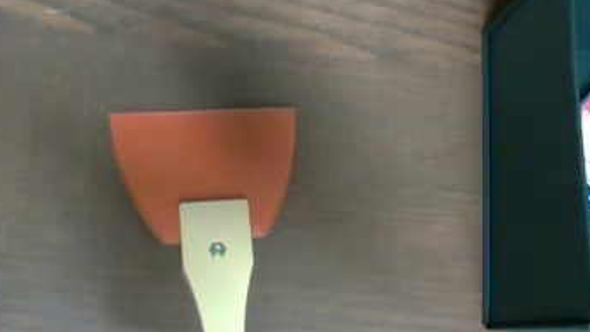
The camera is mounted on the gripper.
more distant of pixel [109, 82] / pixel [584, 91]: pixel [584, 91]
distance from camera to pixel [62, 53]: 11.5 inches
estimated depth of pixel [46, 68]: 11.4 inches
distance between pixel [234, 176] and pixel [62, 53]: 4.5 inches
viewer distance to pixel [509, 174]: 11.7 inches
